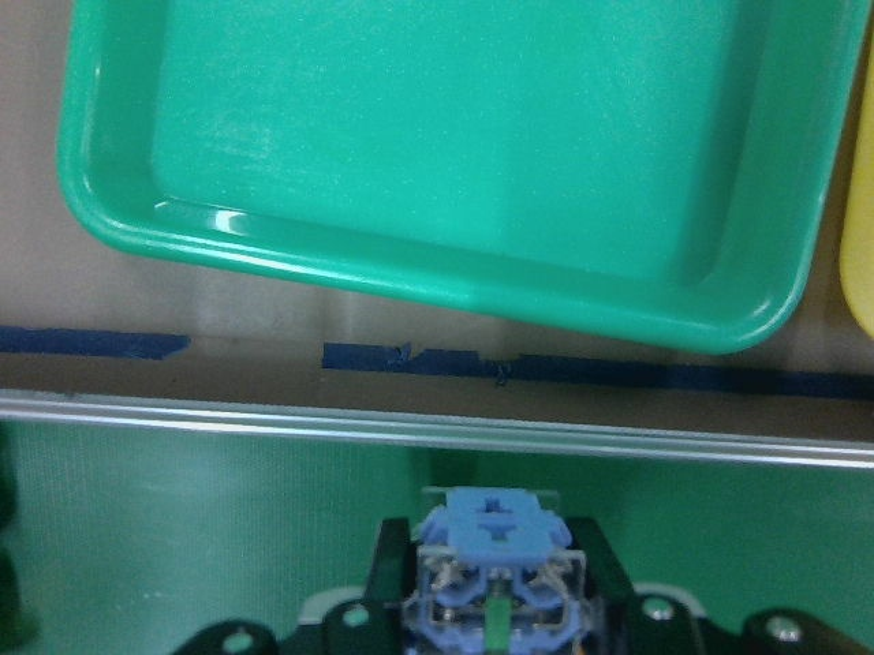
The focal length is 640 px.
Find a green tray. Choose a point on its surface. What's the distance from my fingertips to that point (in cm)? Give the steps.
Where the fingertips would meet: pixel (486, 556), depth ≈ 16.0 cm
Green tray: pixel (590, 167), depth ≈ 22.9 cm
Ahead = object depth − fingertip depth = 22.9 − 16.0 = 6.9 cm
Right of the fingertips ≈ 4.3 cm
Down from the fingertips ≈ -11.6 cm
Straight-line distance = √(ahead² + right² + down²) = √(6.9² + 4.3² + (-11.6)²) = 14.2 cm
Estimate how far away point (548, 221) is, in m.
0.232
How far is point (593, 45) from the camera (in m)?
0.224
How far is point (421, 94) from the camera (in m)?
0.227
